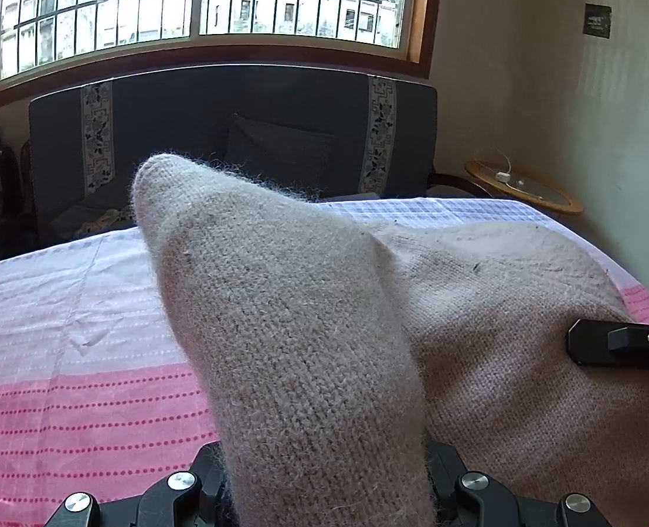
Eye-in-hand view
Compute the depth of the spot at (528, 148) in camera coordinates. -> ~169.0 cm
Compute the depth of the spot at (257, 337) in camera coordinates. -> ~9.4 cm
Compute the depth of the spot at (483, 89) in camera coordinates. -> ~156.4 cm
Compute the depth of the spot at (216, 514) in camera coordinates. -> ~6.9 cm
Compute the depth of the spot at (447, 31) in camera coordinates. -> ~137.2 cm
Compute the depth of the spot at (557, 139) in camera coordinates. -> ~150.3 cm
